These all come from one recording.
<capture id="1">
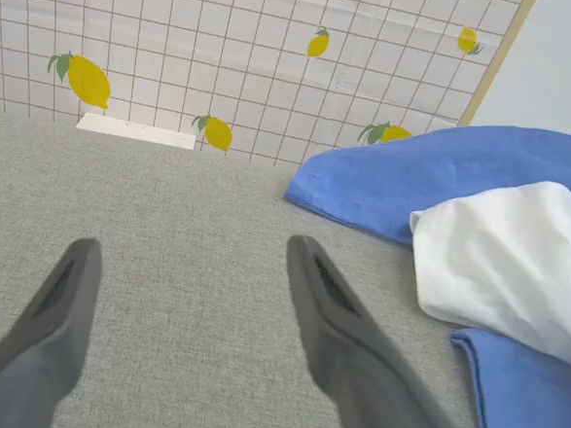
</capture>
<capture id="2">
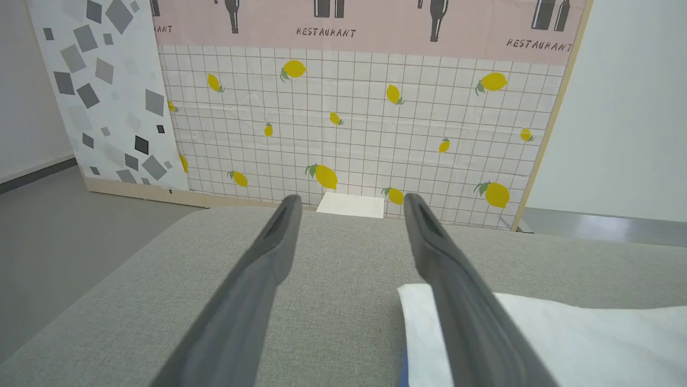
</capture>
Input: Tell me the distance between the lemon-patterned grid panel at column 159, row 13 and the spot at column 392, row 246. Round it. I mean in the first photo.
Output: About 64 centimetres.
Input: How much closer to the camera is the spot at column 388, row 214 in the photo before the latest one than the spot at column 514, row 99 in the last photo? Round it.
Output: 40 centimetres.
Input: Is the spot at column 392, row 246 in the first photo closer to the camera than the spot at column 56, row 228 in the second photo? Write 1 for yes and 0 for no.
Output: 1
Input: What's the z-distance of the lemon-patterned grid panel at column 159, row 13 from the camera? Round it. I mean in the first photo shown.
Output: About 79 centimetres.
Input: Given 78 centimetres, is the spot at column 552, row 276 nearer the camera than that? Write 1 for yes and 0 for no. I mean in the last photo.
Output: 1
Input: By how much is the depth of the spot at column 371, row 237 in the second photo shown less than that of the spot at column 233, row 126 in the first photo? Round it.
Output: 54 centimetres.
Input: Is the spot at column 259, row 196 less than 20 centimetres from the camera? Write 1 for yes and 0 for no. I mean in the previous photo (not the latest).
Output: 0
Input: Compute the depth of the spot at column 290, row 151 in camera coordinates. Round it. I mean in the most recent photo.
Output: About 95 centimetres.
